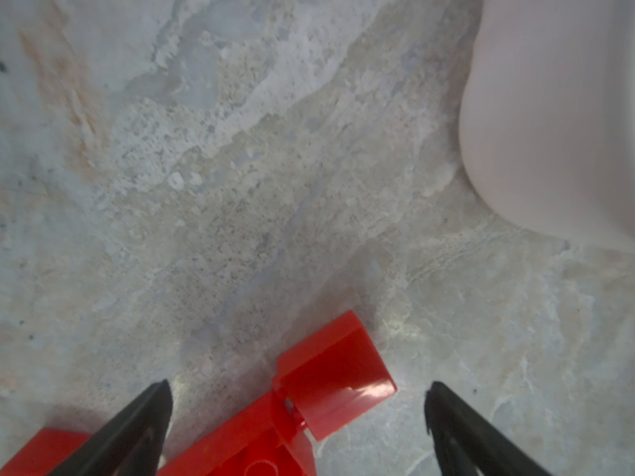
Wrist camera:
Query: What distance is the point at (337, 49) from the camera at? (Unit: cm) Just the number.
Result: 10.5
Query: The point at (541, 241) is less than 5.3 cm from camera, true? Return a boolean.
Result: false
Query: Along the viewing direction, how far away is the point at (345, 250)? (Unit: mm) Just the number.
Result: 115
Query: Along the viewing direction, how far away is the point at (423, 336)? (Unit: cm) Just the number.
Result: 12.6
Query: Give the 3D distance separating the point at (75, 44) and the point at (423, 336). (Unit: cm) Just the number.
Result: 17.5
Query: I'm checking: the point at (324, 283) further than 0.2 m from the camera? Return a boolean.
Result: false
